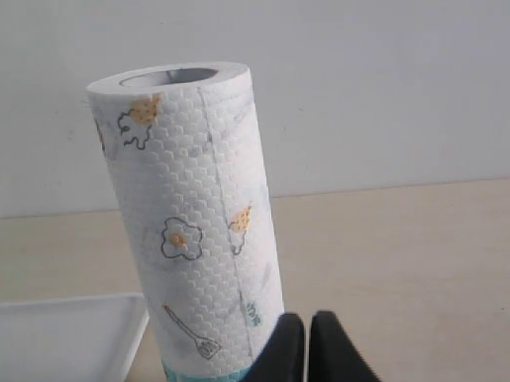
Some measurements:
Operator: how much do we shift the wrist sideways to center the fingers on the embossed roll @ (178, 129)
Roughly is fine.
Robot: My estimate is 6 centimeters to the left.
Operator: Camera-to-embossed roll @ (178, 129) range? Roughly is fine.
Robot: It's 22 centimeters away.
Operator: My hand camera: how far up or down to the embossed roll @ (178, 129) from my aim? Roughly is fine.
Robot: I'd say 3 centimeters up.
